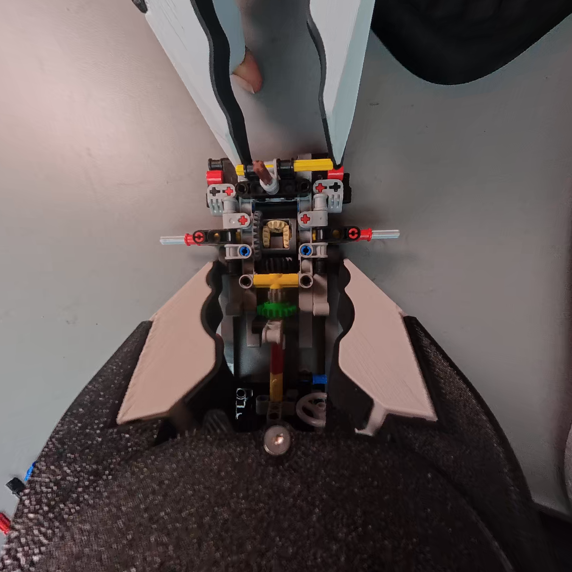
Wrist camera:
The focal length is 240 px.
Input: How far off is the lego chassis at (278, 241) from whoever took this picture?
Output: The z-distance from the camera to the lego chassis at (278, 241) is 14 cm.
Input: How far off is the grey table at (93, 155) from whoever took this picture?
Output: The z-distance from the camera to the grey table at (93, 155) is 15 cm.
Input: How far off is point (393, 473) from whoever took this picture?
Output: The z-distance from the camera to point (393, 473) is 5 cm.
